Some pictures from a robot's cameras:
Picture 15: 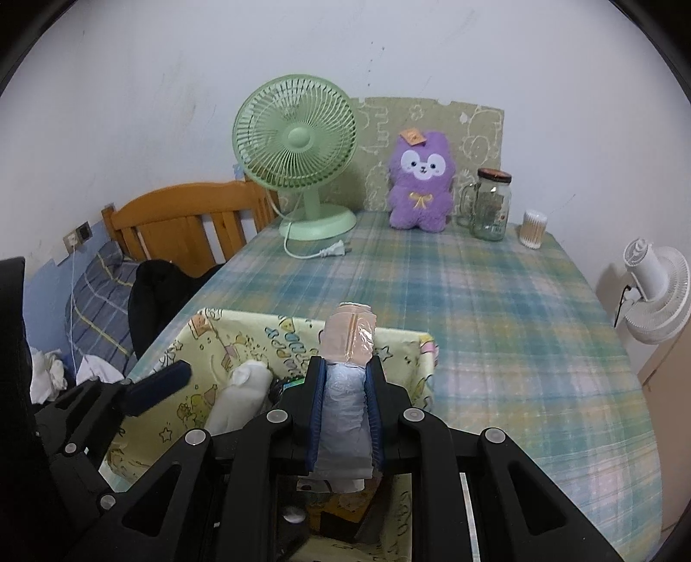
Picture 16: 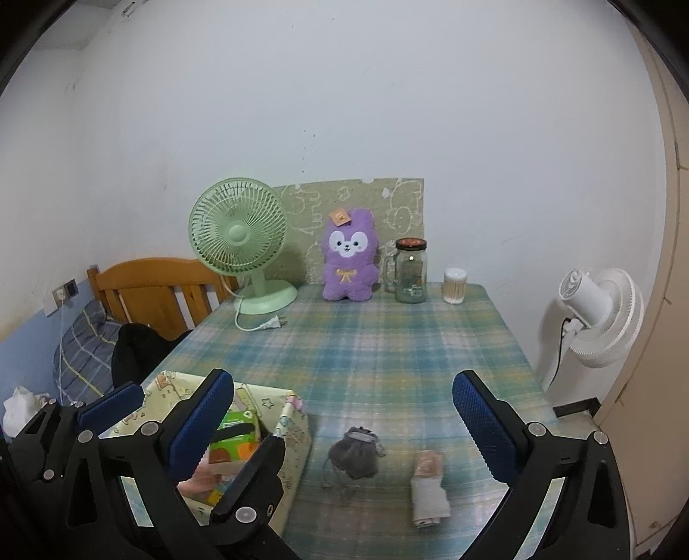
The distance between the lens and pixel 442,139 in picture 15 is 463 mm.
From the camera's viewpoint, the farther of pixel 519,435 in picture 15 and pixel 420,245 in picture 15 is pixel 420,245 in picture 15.
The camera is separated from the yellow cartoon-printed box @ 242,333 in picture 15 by 211 mm.
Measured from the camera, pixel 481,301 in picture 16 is 582 mm away.
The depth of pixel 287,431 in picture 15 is 74 mm.
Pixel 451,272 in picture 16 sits 573 mm from the camera.
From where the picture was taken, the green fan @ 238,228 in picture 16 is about 485 mm away.
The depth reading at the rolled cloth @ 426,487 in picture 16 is 213 mm.
